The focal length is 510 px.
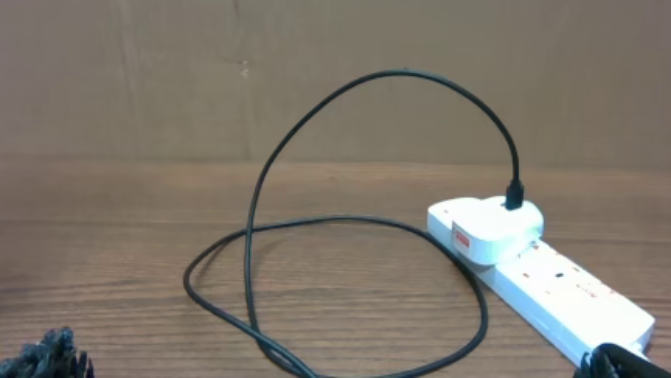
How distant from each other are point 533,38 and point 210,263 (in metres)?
0.423

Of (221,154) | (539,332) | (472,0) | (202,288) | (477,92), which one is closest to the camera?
(539,332)

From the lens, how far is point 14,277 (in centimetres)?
43.8

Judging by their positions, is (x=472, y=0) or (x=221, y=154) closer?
(x=472, y=0)

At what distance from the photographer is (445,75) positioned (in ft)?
1.928

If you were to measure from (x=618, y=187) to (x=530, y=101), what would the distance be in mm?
138

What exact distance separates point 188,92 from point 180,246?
235 millimetres

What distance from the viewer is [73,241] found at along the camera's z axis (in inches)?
19.23

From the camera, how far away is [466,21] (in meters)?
0.559

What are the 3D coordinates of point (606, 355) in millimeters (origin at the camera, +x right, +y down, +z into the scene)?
(48, 30, 89)

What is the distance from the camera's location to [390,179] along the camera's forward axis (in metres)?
0.591

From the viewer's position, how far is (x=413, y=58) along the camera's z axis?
583mm

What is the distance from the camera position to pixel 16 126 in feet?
2.208

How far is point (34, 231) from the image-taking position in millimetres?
509

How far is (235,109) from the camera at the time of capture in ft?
2.074

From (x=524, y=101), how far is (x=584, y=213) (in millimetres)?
156

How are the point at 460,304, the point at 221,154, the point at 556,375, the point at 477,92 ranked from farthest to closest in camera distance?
the point at 221,154 > the point at 477,92 > the point at 460,304 > the point at 556,375

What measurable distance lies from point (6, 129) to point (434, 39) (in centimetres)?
57.0

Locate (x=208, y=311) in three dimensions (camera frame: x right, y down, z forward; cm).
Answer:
(-9.7, 9.4, 39.1)

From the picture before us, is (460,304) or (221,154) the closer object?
(460,304)

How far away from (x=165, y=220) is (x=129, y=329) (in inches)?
6.45

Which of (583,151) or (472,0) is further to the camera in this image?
(583,151)

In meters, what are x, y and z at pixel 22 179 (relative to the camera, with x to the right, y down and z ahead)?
(-0.385, -0.012, 0.622)
